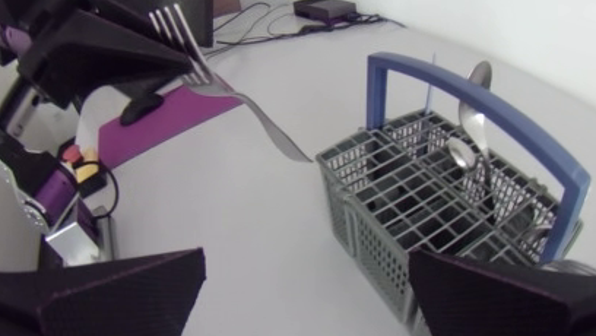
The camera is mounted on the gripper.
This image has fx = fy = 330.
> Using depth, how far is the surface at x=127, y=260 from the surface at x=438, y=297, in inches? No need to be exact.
Somewhere around 3 inches.
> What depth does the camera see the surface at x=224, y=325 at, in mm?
Looks like 327 millimeters.
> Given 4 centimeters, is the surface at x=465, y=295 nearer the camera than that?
no
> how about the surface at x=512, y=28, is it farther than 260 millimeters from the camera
yes
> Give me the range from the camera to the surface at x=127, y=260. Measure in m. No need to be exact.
Its depth is about 0.07 meters.
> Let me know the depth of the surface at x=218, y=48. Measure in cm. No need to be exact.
103 centimeters from the camera.
